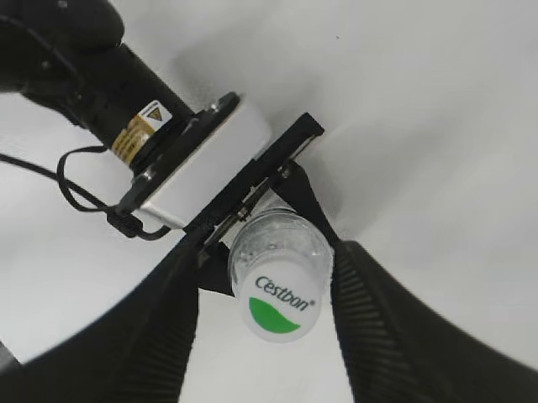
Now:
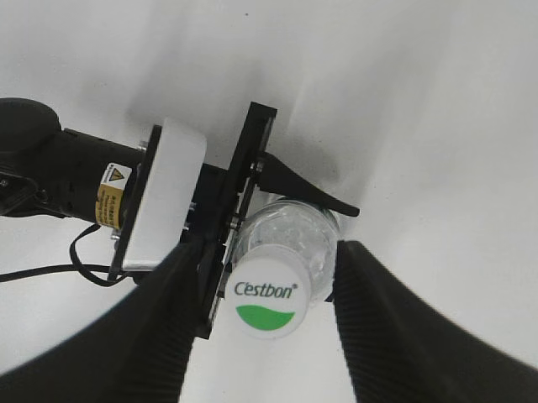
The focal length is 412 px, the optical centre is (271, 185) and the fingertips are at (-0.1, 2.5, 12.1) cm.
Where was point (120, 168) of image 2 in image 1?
[162, 109]
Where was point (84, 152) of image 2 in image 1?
[134, 76]
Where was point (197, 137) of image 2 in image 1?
[266, 126]
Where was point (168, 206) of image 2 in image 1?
[211, 173]
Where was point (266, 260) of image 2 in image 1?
[296, 268]
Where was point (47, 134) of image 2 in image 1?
[109, 43]
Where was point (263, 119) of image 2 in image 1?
[307, 133]
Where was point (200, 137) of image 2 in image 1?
[268, 128]
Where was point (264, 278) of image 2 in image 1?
[287, 284]
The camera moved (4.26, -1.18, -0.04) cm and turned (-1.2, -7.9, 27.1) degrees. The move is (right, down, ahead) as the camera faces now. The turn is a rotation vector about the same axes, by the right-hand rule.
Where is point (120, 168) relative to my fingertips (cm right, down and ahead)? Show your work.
Match in image 1: (162, 109)
Lens distortion: small
Corrected for the turn = (162, 109) rotated by (1.2, 7.9, -27.1) degrees = (195, 146)
Disparity in x = 195 - 120 = 75 px
Pixels from centre = 195 - 271 = -76 px
Depth = (focal length * move right - pixels from centre * move ahead) / disparity = (412 * 4.26 - (-76) * (-0.04)) / 75 = (1755.12 - 3.04) / 75 = 1752.08 / 75 = 23.4 cm
Right of the camera = (x - centre x) * depth / focal length = (120 - 271) * 23.4 / 412 = -8.6 cm
Down from the camera = (y - centre y) * depth / focal length = (168 - 185) * 23.4 / 412 = -1.0 cm
Offset = (right, down, depth) - fingertips = (-8.6, -1.0, 23.4) - (-0.1, 2.5, 12.1) = (-8.5, -3.5, 11.3) cm
Would the fingertips close on that exact spot? no
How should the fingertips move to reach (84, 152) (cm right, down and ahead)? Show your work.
Match in image 1: (134, 76)
Lens distortion: small
Corrected for the turn = (134, 76) rotated by (1.2, 7.9, -27.1) degrees = (158, 131)
Disparity in x = 158 - 84 = 74 px
Pixels from centre = 158 - 271 = -113 px
Depth = (focal length * move right - pixels from centre * move ahead) / disparity = (412 * 4.26 - (-113) * (-0.04)) / 74 = (1755.12 - 4.52) / 74 = 1750.6 / 74 = 23.7 cm
Right of the camera = (x - centre x) * depth / focal length = (84 - 271) * 23.7 / 412 = -10.8 cm
Down from the camera = (y - centre y) * depth / focal length = (152 - 185) * 23.7 / 412 = -1.9 cm
Offset = (right, down, depth) - fingertips = (-10.8, -1.9, 23.7) - (-0.1, 2.5, 12.1) = (-10.7, -4.4, 11.6) cm
Would the fingertips close on that exact spot? no
